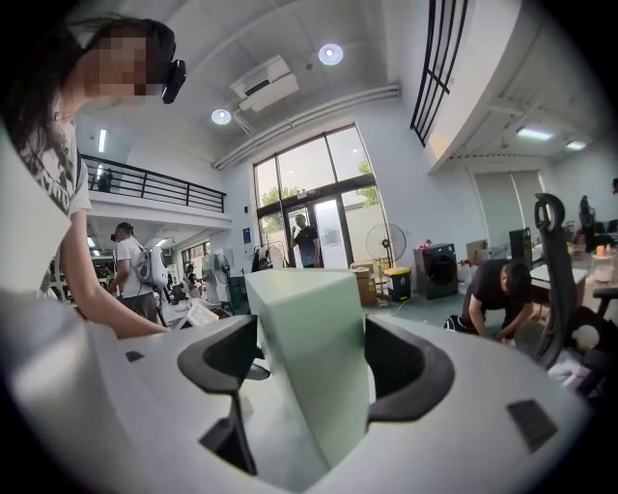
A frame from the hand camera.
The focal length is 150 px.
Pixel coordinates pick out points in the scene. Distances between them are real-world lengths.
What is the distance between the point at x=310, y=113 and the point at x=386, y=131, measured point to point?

around 201.4 cm

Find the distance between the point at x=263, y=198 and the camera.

around 437.4 cm

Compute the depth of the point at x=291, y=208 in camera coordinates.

around 395.6 cm

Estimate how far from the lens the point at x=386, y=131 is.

around 273.9 cm

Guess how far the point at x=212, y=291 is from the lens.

around 416.3 cm

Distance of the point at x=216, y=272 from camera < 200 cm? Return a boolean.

false

